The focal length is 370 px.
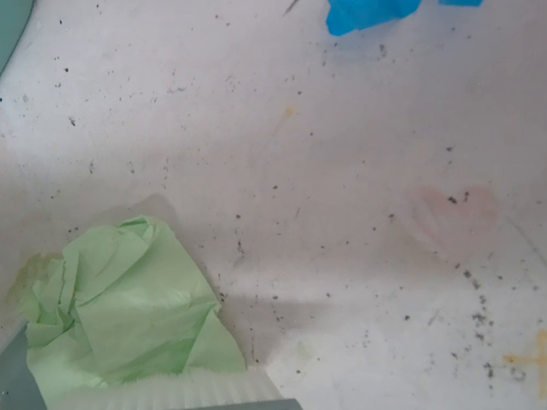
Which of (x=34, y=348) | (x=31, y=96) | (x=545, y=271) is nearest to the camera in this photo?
(x=34, y=348)

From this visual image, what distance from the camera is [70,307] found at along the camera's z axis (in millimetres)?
167

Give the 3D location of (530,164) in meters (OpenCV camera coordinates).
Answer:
(0.102, -0.013, 0.198)

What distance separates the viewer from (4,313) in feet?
0.633

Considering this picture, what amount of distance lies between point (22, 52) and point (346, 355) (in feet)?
0.837

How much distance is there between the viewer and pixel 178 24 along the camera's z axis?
214 mm

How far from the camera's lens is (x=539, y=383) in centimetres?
18.5

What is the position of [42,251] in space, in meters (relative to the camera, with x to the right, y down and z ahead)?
(-0.142, 0.025, 0.198)

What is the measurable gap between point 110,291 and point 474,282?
6.62 inches

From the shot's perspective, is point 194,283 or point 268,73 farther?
point 268,73

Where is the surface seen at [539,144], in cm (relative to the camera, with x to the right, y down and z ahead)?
(10.5, -2.1, 19.9)

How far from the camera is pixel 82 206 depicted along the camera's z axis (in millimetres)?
201

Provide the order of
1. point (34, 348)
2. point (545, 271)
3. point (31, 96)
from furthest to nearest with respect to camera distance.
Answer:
point (31, 96) → point (545, 271) → point (34, 348)

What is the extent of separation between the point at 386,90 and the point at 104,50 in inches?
6.05

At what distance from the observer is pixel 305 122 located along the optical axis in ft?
0.669

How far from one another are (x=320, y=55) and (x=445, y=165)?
0.248 feet

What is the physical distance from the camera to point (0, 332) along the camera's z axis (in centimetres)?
19.2

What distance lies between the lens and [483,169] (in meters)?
0.198

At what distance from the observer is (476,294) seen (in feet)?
0.624

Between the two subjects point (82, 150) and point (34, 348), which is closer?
point (34, 348)

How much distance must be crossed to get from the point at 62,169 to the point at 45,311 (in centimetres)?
8.4

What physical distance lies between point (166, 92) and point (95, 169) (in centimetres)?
5.8
